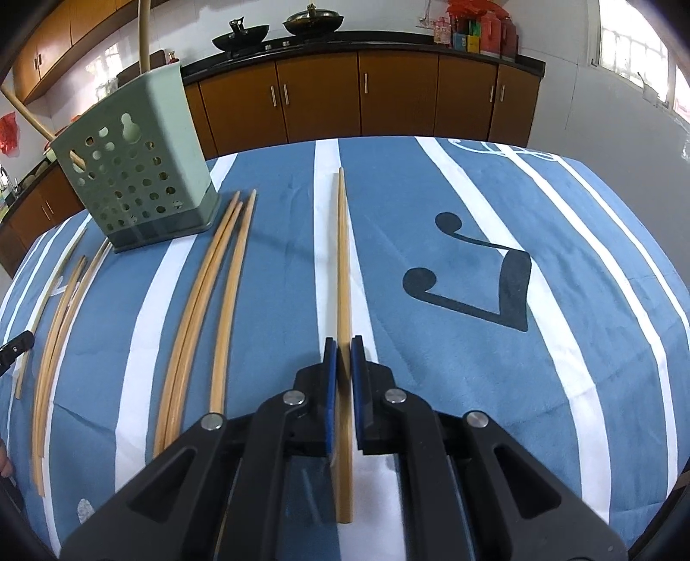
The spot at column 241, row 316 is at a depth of 146 mm.
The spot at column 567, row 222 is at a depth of 195 mm.
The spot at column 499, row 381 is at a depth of 113 mm.
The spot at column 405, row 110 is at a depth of 1142 mm.
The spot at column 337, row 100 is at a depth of 1065 mm.
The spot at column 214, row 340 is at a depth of 137 mm.
